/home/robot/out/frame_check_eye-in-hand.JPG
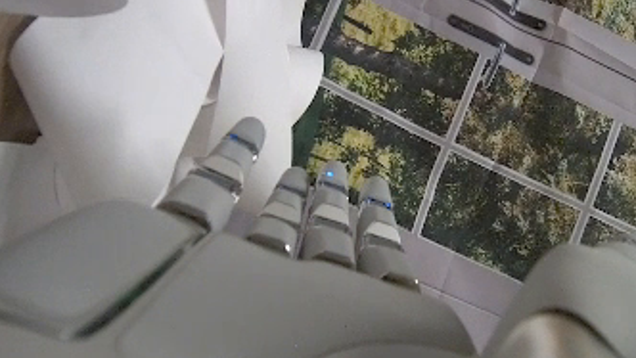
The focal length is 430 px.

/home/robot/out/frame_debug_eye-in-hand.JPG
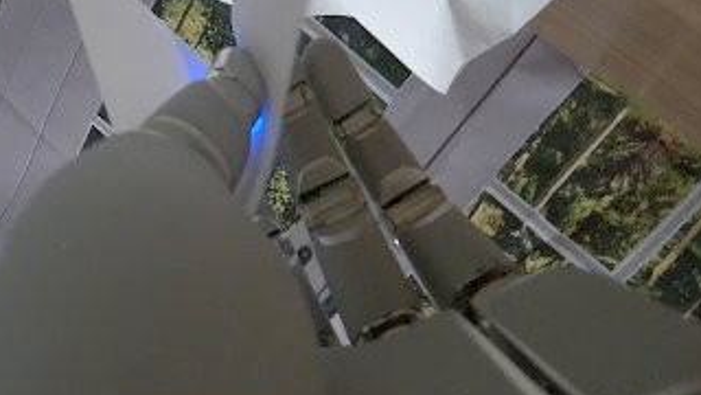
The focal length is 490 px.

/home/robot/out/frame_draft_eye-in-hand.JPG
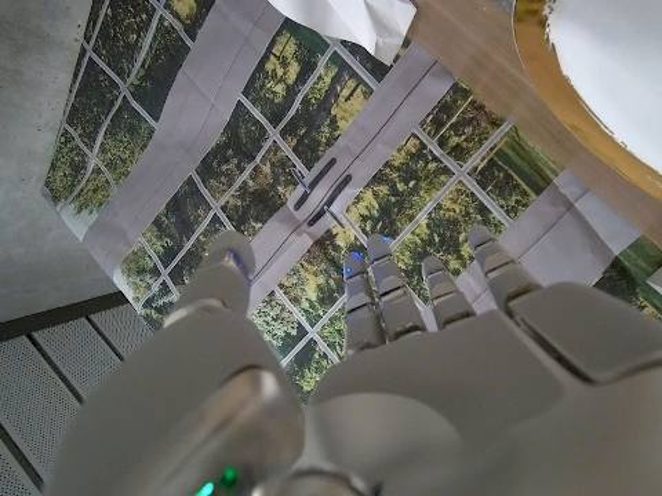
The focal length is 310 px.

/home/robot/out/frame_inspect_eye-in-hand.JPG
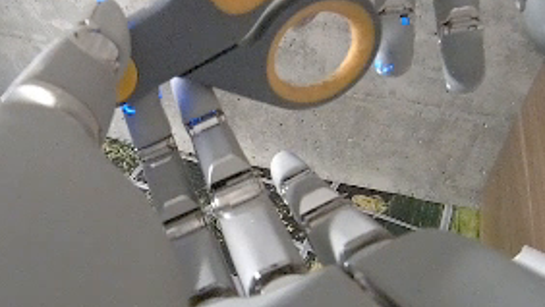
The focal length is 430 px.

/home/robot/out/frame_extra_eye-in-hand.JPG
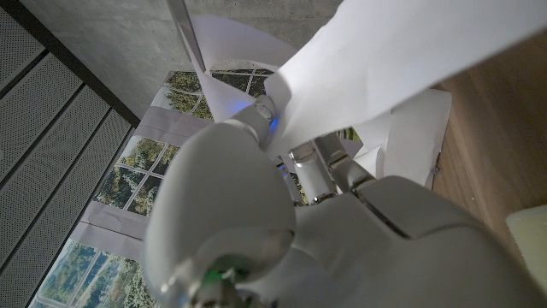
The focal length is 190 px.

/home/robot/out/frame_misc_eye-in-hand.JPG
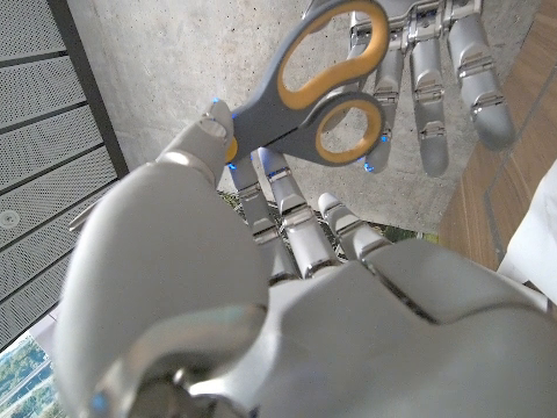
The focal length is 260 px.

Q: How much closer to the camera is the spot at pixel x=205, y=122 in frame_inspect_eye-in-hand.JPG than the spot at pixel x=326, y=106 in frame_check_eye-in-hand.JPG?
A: 39.2 centimetres
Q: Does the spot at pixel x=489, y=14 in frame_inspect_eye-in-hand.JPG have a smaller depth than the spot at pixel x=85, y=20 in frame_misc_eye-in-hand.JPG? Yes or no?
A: Yes
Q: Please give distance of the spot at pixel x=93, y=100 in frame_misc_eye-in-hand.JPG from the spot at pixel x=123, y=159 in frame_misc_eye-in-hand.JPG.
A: Approx. 32.1 centimetres
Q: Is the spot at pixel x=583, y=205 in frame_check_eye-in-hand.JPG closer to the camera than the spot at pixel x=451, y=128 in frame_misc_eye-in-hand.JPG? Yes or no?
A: Yes
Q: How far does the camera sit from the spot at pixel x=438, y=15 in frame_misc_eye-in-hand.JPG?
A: Approx. 20.4 centimetres
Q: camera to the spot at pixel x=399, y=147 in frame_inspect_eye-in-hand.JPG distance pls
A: Approx. 95.2 centimetres
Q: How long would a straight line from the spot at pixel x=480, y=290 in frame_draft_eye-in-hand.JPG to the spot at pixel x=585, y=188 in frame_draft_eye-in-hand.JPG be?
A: Approx. 22.4 centimetres
